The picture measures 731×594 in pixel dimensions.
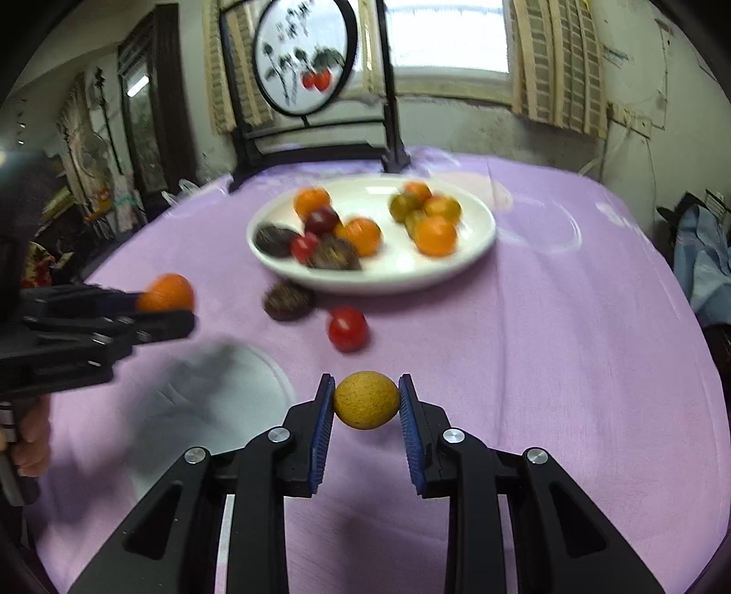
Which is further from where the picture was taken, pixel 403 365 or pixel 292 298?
pixel 292 298

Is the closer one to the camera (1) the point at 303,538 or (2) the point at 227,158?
(1) the point at 303,538

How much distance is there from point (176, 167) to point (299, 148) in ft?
4.132

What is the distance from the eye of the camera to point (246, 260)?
0.982ft

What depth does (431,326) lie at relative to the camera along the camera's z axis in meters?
0.206

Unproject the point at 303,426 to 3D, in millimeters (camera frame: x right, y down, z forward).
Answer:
(-21, 37, 84)

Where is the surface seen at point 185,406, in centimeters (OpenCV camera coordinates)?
(-13.6, 7.1, 17.1)

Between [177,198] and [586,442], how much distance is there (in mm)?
1542

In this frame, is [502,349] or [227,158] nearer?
[502,349]

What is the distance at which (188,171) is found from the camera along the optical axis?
1.260 m

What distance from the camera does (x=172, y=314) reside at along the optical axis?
0.425ft

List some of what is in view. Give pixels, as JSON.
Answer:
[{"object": "painted screen", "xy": [304, 55]}]

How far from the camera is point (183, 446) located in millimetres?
147

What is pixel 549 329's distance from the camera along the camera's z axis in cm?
18.4

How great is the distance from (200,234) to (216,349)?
0.263m

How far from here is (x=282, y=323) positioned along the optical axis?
8.74 inches

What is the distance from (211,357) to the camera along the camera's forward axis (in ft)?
0.665

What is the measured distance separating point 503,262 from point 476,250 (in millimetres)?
58
